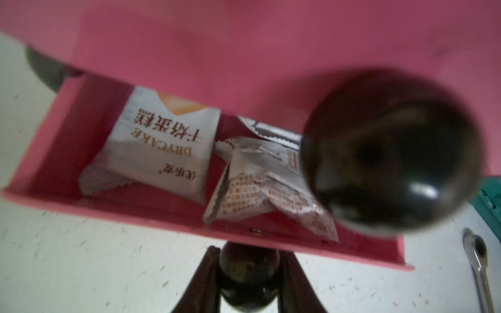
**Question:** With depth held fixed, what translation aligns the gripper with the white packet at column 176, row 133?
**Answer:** That's 4.1cm to the left and 5.5cm up.

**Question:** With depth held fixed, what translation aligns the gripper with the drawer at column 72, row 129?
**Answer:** That's 6.8cm to the left and 6.6cm up.

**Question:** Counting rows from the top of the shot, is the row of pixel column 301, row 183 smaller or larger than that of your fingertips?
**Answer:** The row number is smaller for pixel column 301, row 183.

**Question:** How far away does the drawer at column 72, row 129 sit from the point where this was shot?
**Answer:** It's roughly 6.7cm from the lens.

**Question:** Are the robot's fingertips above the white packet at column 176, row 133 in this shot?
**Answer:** No.

